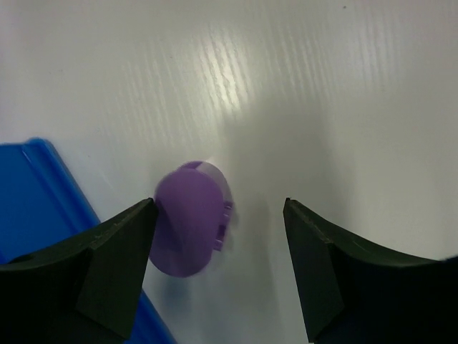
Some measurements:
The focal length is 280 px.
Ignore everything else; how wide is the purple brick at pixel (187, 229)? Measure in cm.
About 4.0 cm, judging by the image.

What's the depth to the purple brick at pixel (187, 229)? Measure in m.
Somewhere near 0.152 m.

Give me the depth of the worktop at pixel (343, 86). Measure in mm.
163 mm or so.

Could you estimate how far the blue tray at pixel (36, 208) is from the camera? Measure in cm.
15.7 cm or so.

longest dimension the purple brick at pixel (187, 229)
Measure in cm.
Around 6.7 cm, longest side.

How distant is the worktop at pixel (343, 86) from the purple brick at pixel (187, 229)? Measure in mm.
It comes to 121 mm.

